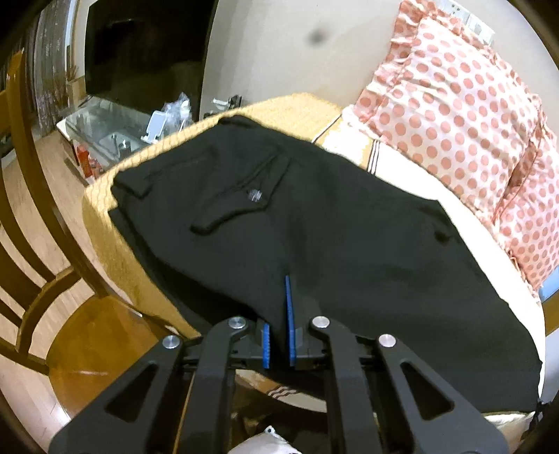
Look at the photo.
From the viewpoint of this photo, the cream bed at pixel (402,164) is 38 cm away.
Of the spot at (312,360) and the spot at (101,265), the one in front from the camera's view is the spot at (312,360).
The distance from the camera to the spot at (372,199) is 22 cm.
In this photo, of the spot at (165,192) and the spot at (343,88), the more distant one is the spot at (343,88).
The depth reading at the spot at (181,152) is 18 cm.
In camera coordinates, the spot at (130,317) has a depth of 37 cm.
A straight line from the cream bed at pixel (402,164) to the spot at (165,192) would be 42 cm long.
